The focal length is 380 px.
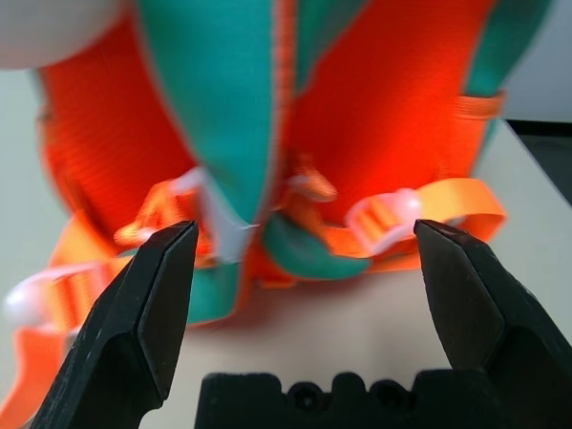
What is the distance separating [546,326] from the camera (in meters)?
0.071

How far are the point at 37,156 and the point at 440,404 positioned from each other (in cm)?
38.6

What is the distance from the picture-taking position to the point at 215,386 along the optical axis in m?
0.060

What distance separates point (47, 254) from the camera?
264 mm

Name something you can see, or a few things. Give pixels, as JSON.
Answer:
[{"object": "straps", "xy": [395, 217]}]

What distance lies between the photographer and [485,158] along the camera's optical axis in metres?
0.395

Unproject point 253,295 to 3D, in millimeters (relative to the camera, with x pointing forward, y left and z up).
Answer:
(251, 22, -54)

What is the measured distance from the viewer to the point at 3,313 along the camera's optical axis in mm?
231

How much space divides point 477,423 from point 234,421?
3.4cm

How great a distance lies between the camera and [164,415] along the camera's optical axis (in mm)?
200

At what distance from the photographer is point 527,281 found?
289mm

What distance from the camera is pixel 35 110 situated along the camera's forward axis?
386mm

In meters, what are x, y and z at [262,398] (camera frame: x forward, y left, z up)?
(0.058, 0.004, -0.028)
